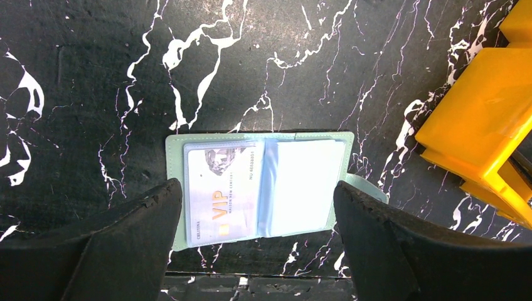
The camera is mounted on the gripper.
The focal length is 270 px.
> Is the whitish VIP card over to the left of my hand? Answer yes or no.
Yes
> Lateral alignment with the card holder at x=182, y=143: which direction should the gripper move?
Left
